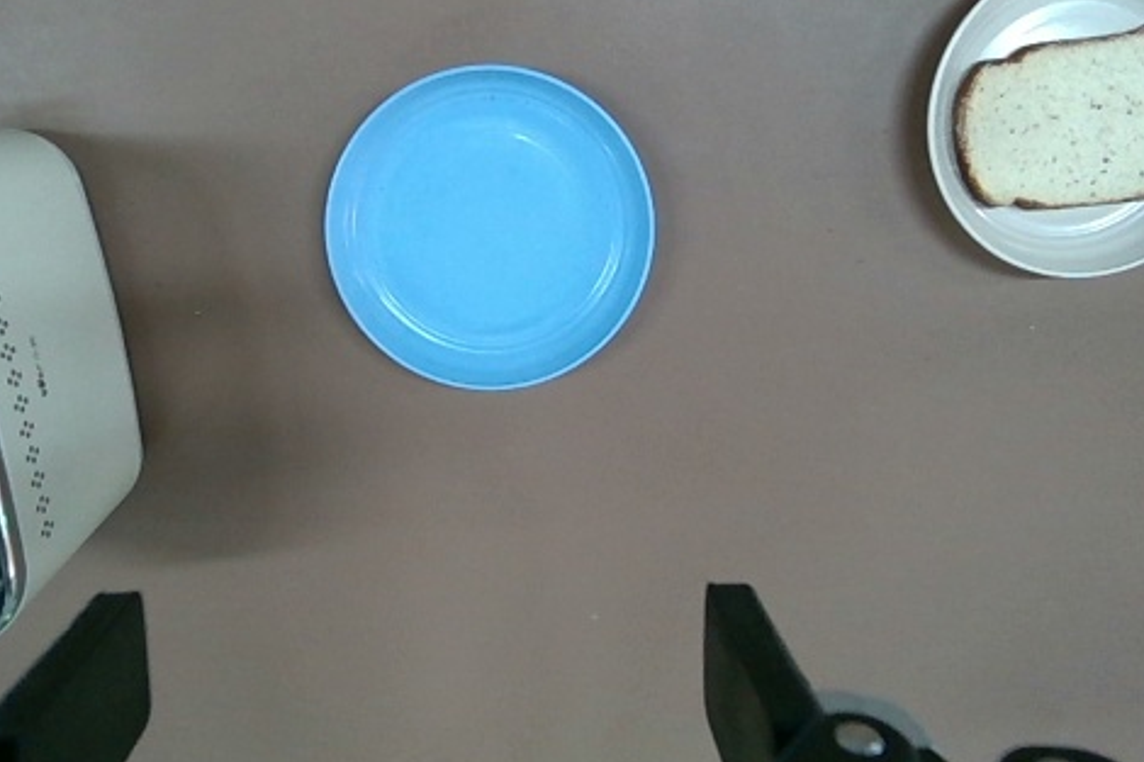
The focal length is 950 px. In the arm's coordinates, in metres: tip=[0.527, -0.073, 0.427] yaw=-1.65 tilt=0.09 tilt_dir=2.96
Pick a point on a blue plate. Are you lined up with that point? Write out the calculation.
Blue plate: pixel (492, 230)
Spot straight below the gripper: (482, 226)
Offset right in the image: about 0.006 m
Offset up in the image: about -0.003 m
Image right, in the arm's axes = (cos(yaw), sin(yaw)) = (cos(-1.65), sin(-1.65)) = (-0.079, -0.997)
Image up, in the arm's axes = (-sin(yaw), cos(yaw)) = (0.997, -0.079)
Move = offset right * image right + offset up * image up = 0.006 * (-0.079, -0.997) + (-0.003) * (0.997, -0.079) = (-0.003, -0.006) m
Goal = tip + move = (0.527, -0.073) + (-0.003, -0.006) = (0.524, -0.079) m
Length of the move = sqrt((-0.003)^2 + (-0.006)^2) = 0.007 m
Lined up (within 0.02 m)? 0.007 < 0.02, so yes
